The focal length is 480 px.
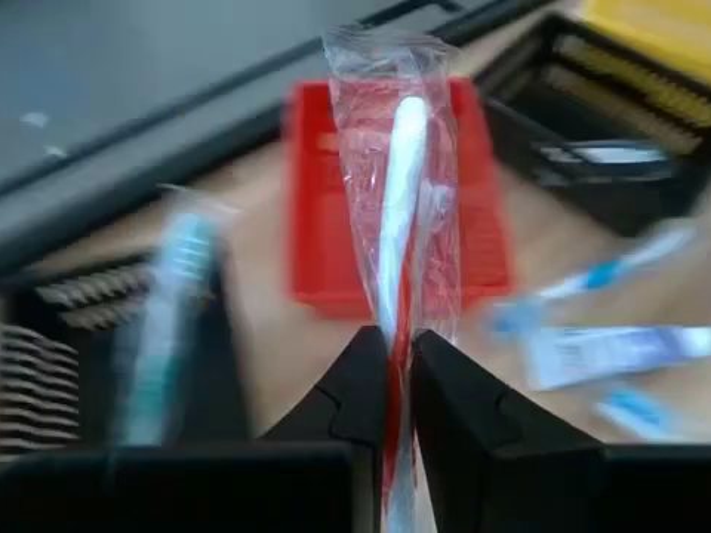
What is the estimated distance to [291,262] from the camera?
23.5 centimetres

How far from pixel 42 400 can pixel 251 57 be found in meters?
1.602

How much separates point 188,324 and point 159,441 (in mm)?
53

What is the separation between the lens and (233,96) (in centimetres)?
150.6

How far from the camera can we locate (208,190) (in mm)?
326

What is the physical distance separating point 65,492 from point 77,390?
0.260 metres

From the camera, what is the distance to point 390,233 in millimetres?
116

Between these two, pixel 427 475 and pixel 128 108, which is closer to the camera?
pixel 427 475

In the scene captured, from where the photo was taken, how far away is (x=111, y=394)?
255 mm

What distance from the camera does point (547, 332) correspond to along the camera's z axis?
0.901ft

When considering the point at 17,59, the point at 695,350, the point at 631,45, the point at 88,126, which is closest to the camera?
the point at 695,350

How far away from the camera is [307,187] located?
29.4 centimetres

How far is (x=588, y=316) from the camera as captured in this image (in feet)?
0.933

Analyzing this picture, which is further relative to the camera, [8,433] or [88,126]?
[88,126]

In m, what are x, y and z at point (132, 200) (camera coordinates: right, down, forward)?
(-0.141, -0.042, 0.303)

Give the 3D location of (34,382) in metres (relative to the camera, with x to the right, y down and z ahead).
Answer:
(-0.155, 0.056, 0.229)

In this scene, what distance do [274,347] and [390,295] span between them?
17.4 centimetres
